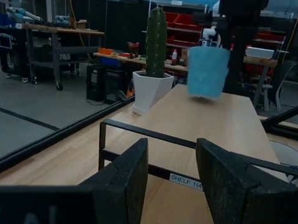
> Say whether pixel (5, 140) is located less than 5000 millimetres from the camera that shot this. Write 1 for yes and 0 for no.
1
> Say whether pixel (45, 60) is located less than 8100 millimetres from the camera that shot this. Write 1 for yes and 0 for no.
1
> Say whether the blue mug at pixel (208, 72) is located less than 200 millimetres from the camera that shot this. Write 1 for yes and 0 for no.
0
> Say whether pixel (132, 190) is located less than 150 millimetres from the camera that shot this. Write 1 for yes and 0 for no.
1
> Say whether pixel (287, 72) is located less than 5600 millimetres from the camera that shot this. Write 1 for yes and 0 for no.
1
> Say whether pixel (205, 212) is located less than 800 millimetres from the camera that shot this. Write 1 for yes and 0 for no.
1
